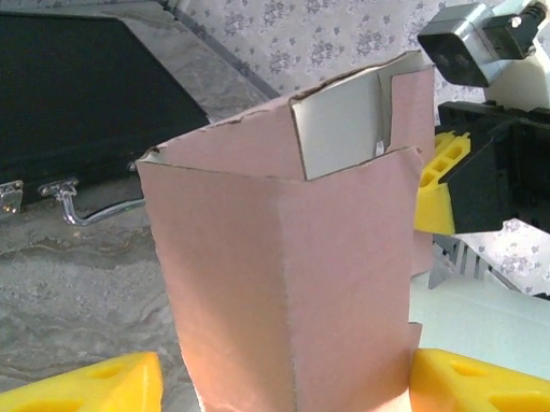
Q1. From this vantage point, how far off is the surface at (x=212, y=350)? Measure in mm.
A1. 85 mm

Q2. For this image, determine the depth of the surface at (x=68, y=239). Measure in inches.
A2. 15 in

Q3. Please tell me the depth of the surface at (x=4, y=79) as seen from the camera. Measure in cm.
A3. 38 cm

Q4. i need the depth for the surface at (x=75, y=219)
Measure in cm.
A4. 39 cm

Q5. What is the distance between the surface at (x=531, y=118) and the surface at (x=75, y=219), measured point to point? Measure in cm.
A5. 37 cm

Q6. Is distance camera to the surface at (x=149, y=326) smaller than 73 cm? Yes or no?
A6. yes

